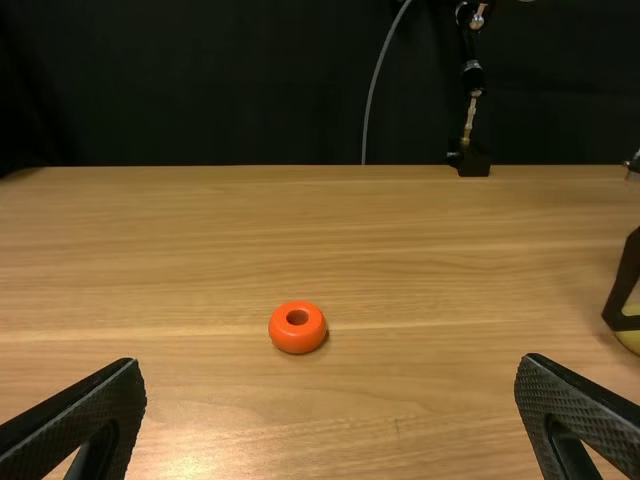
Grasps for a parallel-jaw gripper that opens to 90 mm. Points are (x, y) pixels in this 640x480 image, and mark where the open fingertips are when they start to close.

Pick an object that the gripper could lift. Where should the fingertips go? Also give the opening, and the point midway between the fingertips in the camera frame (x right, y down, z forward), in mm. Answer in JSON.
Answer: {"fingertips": [[255, 335], [338, 332]], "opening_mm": 63, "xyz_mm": [-20, 73, 299]}

